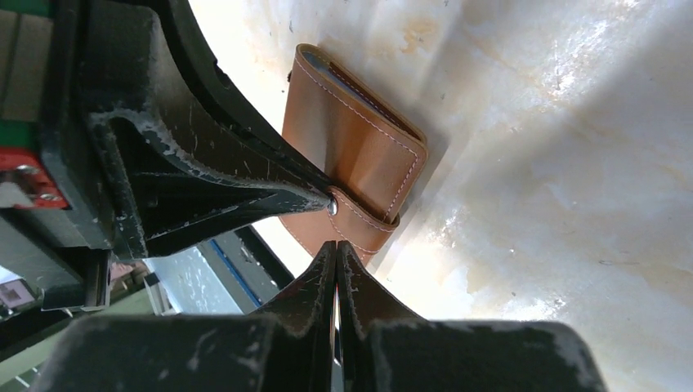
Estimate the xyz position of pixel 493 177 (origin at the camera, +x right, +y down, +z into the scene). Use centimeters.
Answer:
(5.2, -0.7, 12.6)

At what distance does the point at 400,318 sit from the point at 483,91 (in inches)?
3.18

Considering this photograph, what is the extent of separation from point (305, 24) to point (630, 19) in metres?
0.123

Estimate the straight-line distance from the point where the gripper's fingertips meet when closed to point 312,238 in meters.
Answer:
0.053

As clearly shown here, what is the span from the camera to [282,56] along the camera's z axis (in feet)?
0.600

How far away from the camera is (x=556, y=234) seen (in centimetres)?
11.7

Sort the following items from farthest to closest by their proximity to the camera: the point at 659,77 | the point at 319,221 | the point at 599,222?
the point at 319,221, the point at 599,222, the point at 659,77

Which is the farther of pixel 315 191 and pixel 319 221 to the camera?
pixel 319 221

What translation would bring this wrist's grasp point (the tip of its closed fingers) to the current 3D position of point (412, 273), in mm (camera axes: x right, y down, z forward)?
(37, 17, 29)

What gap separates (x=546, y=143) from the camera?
108mm

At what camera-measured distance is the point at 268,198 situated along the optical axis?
13.9 centimetres

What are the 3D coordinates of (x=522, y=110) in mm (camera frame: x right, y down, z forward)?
(55, -27, 110)

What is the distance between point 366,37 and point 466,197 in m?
0.075

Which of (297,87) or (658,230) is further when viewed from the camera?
(297,87)

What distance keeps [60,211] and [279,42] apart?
14.2 cm

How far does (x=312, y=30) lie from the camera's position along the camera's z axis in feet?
0.526

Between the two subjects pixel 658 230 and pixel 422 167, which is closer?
pixel 658 230

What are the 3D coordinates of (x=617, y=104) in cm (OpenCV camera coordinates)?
(7.1, -2.5, 9.2)

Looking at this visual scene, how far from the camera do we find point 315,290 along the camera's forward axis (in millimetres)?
91

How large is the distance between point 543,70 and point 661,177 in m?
0.042

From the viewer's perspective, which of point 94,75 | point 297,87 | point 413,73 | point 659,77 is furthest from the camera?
point 297,87

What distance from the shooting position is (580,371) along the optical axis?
0.031 meters

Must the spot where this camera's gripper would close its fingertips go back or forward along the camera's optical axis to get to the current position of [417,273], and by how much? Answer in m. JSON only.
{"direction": "forward", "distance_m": 0.026}

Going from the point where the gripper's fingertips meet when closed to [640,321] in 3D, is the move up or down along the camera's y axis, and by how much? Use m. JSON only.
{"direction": "down", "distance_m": 0.018}

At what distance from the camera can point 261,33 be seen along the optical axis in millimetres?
188

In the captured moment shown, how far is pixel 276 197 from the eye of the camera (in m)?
0.141

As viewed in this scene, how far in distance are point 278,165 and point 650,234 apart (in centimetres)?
11.7
